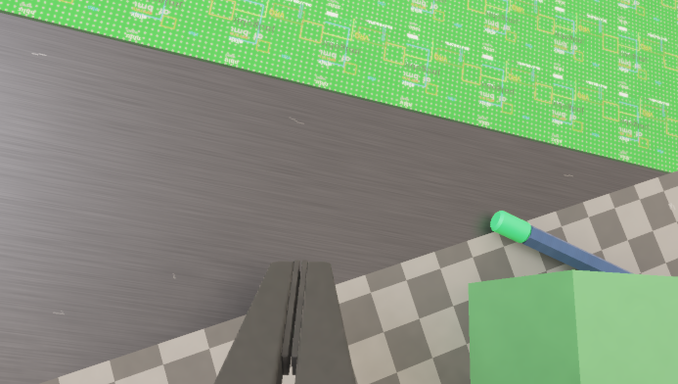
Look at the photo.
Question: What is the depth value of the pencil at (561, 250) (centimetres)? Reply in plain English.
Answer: Depth: 18.4 cm.

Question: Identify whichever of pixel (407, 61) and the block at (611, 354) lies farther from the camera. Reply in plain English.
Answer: Probably pixel (407, 61).

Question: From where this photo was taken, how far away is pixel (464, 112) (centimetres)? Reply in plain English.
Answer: Somewhere near 112.6 cm.

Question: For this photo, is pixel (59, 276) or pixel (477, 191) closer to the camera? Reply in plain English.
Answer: I'd say pixel (59, 276).

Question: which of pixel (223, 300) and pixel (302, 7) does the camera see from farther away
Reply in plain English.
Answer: Pixel (302, 7) is the farther one.

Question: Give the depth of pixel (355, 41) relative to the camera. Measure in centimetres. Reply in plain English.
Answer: It's about 110.1 cm away.

